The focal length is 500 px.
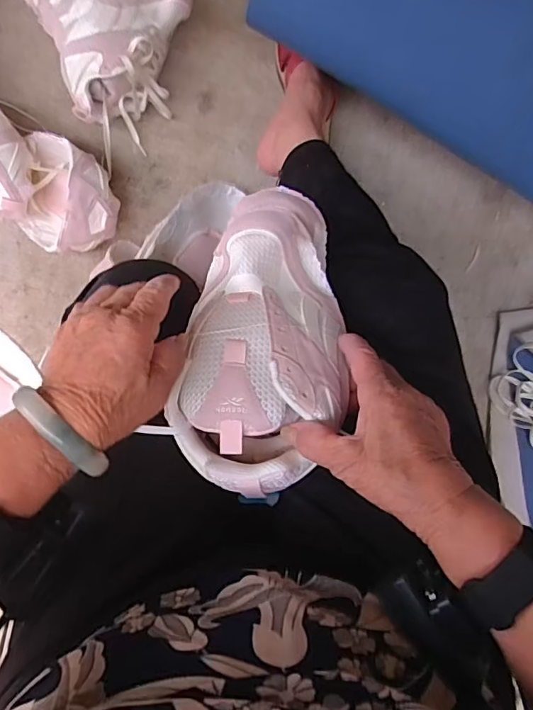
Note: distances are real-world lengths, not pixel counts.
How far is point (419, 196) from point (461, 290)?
0.16 meters

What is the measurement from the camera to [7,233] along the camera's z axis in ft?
2.56

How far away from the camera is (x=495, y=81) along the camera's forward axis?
0.60 metres

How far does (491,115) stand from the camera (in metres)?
0.62

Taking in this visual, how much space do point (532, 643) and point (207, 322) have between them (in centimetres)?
27.5

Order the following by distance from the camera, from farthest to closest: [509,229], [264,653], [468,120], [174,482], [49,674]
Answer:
[509,229]
[468,120]
[174,482]
[49,674]
[264,653]

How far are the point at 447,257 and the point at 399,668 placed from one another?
2.045 feet

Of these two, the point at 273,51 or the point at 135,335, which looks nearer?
the point at 135,335

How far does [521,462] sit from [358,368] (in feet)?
1.78

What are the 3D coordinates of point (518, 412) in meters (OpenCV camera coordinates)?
(0.371, 0.085, 0.742)

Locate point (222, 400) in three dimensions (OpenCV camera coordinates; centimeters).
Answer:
(-3.1, 3.2, 35.2)

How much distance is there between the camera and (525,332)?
739mm

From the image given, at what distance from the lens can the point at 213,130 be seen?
2.541 ft

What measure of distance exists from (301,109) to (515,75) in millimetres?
254

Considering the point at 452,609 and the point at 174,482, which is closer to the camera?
the point at 452,609

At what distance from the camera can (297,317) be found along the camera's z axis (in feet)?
1.22

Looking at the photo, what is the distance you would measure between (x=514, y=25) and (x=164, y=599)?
0.68m

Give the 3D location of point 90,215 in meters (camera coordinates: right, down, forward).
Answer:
(-0.239, -0.190, 0.683)

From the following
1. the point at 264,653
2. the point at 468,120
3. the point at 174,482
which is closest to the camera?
the point at 264,653

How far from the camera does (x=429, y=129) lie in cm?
65.6

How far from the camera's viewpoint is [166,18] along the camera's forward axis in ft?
2.25

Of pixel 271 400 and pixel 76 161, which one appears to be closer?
pixel 271 400

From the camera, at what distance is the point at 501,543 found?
0.873 ft
